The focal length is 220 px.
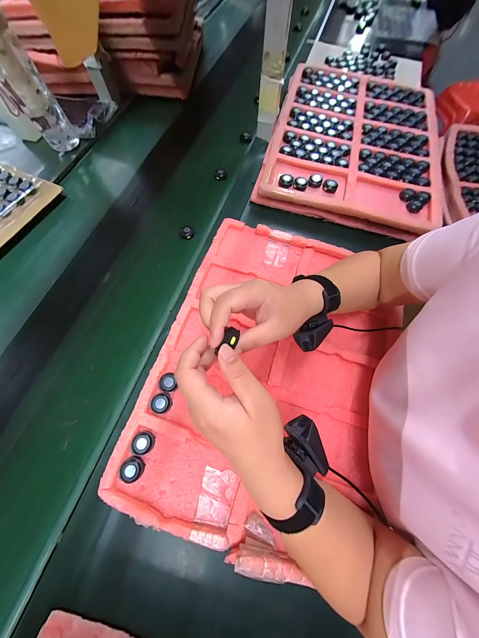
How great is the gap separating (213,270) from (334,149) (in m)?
0.42

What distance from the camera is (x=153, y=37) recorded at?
562mm

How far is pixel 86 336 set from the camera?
397 millimetres

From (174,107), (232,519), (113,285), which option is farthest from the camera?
(174,107)

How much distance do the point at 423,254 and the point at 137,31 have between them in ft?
2.73

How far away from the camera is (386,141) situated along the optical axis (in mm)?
535

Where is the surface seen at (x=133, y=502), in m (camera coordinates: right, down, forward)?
(-0.138, 0.238, 0.288)

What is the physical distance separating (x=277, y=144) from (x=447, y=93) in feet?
4.97

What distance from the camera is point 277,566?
26.8 centimetres

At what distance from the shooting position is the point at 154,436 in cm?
31.9

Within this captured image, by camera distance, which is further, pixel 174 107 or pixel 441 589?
pixel 174 107

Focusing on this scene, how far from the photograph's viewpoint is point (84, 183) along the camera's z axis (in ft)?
2.12

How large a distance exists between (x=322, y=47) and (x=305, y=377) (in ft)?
3.80

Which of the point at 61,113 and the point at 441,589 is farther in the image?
the point at 61,113

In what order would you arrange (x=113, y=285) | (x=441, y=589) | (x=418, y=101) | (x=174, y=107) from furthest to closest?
(x=174, y=107), (x=418, y=101), (x=113, y=285), (x=441, y=589)

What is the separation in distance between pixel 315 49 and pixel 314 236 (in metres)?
0.78

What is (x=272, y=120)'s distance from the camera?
0.53 m

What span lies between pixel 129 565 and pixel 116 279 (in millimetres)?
455

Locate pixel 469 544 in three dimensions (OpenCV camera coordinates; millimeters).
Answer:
(171, 168, 165)

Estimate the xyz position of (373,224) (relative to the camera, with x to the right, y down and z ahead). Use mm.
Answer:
(288, -204, 475)

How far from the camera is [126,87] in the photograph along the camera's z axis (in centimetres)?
64.3

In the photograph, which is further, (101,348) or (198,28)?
(198,28)

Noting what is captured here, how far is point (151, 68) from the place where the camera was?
23.58 inches
